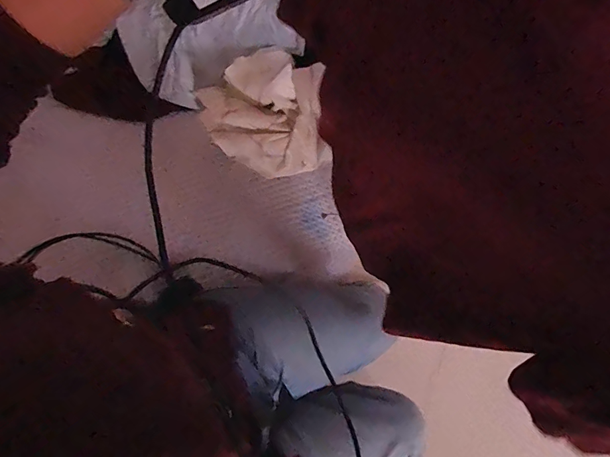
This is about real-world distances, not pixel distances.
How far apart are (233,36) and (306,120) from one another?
200mm

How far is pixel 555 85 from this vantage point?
0.748 ft

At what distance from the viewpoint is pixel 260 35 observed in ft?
2.20

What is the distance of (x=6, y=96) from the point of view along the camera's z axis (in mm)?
288

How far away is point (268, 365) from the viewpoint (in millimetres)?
543

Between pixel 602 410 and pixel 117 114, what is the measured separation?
776 mm

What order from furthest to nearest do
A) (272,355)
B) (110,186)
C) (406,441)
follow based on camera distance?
1. (110,186)
2. (406,441)
3. (272,355)

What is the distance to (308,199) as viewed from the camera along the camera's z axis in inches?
26.97

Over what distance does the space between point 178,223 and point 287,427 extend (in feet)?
1.18

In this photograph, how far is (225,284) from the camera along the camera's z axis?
0.59 metres

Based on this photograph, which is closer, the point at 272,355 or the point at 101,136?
the point at 272,355

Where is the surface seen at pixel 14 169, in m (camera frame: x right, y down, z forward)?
(-0.424, -0.087, 0.585)

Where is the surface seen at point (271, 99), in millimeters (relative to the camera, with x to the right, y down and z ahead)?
(-54, -210, 635)

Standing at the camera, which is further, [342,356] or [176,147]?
[176,147]

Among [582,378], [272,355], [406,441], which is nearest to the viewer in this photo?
[582,378]

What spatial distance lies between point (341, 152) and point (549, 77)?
362 mm

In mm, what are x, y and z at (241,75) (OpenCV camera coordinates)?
(-102, -248, 634)

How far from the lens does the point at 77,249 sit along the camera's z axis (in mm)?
610

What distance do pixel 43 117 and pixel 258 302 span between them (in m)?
0.44

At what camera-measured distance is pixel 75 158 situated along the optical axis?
0.64 meters

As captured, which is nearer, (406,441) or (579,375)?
(579,375)

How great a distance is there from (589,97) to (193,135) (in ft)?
2.00

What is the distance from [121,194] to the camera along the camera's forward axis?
0.69 m
